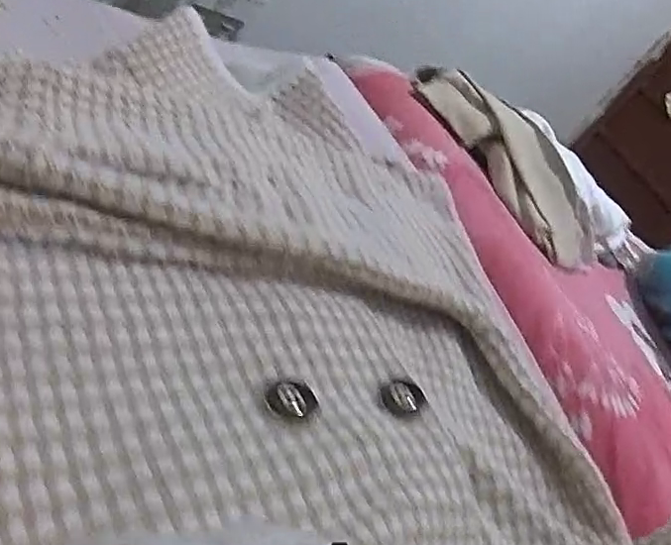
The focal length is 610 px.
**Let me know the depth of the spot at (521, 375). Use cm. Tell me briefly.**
That's 41.8 cm.

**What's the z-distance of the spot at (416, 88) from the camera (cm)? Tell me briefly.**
Somewhere near 80.9 cm.

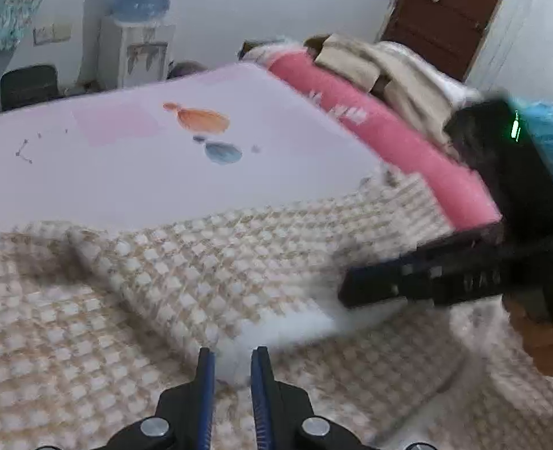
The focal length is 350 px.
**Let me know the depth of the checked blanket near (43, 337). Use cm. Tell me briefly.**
That's 13.6 cm.

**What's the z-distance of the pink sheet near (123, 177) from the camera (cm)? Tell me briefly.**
Somewhere near 30.1 cm.

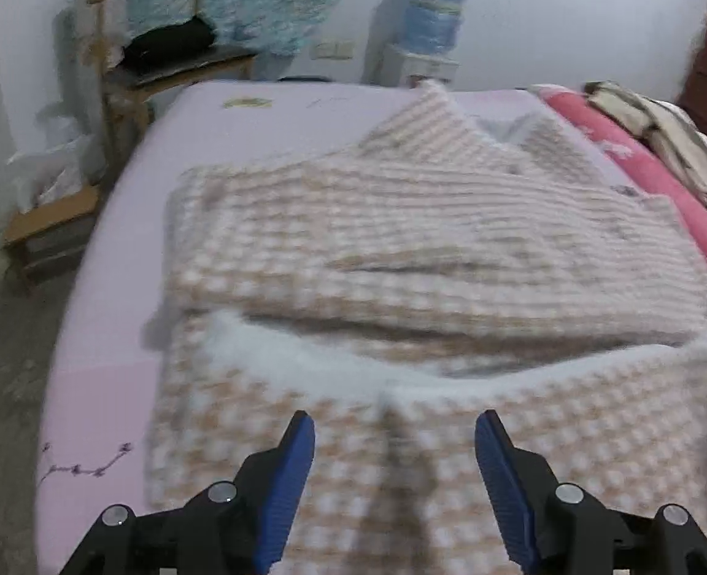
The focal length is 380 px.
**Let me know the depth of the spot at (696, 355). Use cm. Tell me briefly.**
That's 16.8 cm.

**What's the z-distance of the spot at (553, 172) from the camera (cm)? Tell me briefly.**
Somewhere near 31.6 cm.

